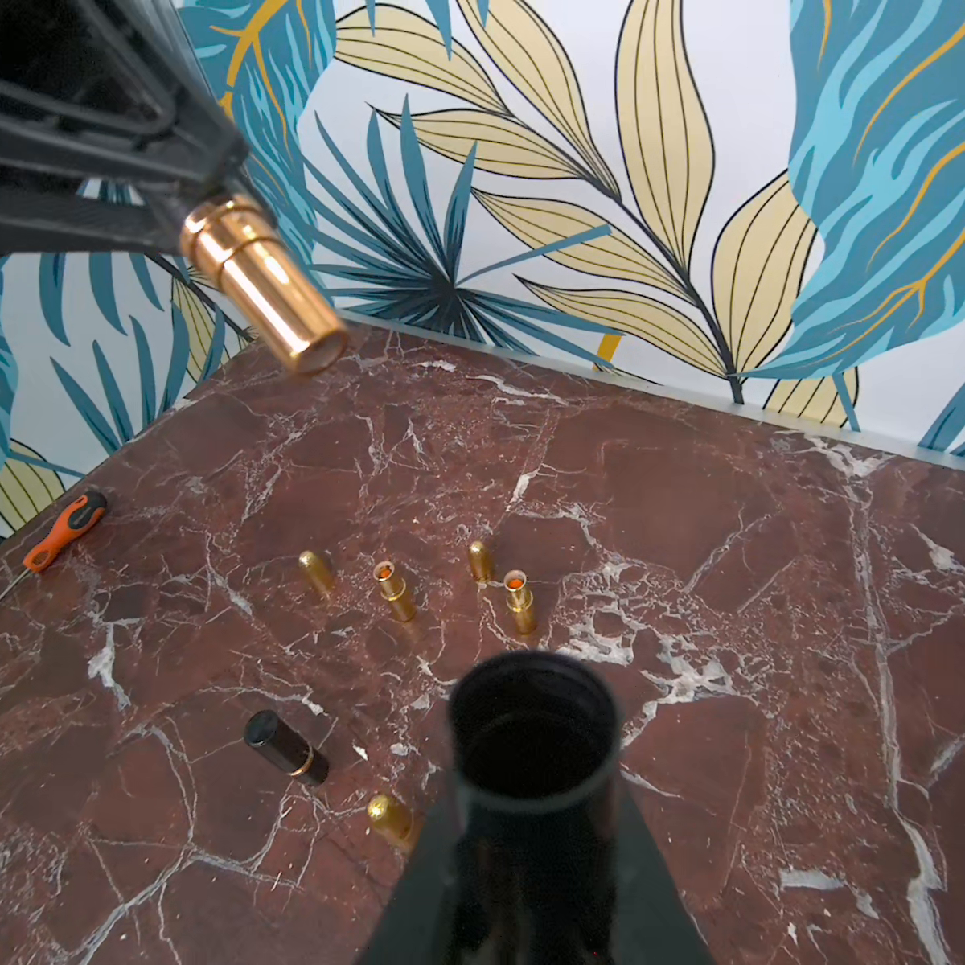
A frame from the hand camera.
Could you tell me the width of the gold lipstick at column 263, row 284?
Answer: 1.6 cm
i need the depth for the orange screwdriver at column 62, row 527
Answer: 52.8 cm
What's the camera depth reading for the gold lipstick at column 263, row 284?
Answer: 12.0 cm
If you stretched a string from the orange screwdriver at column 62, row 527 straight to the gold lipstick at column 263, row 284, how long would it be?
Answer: 57.5 cm
